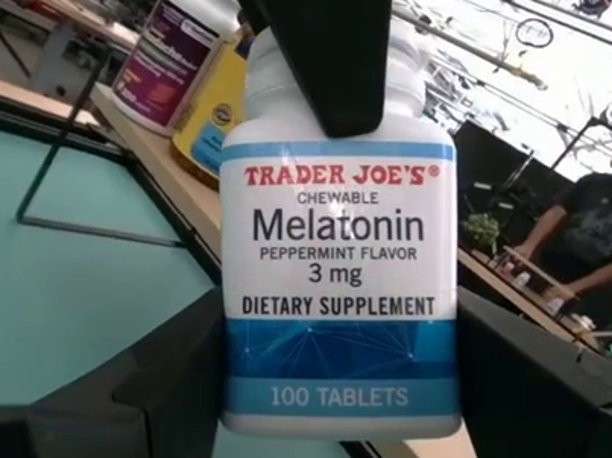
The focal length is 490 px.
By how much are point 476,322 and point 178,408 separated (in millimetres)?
53

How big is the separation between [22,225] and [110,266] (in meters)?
0.084

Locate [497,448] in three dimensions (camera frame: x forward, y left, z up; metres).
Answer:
(0.082, -0.031, -0.036)

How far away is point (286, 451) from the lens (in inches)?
15.54

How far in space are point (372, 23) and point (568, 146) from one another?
433.0cm

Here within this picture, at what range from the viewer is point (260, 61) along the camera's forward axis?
0.101 m

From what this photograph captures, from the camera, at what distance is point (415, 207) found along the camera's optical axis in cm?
8.9

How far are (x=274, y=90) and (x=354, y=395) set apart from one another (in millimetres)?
59

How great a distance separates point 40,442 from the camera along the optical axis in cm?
3.8

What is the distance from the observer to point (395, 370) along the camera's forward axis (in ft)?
0.286

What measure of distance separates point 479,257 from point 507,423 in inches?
106.60

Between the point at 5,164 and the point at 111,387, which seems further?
the point at 5,164

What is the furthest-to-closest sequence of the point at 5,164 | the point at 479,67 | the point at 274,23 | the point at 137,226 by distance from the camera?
the point at 479,67 → the point at 137,226 → the point at 5,164 → the point at 274,23

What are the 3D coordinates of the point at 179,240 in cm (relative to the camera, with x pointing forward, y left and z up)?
(59.4, 15.5, -1.4)

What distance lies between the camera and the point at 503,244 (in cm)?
274.9

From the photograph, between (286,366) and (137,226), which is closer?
(286,366)

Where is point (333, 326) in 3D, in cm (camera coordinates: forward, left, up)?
(8.7, -0.5, -1.7)

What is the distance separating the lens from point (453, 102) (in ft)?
14.358

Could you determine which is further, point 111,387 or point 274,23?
point 274,23

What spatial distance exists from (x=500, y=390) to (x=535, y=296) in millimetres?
2779

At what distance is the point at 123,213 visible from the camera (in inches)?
21.94

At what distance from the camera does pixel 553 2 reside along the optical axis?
393.6cm

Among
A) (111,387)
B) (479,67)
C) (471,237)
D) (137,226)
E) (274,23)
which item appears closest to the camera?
(111,387)
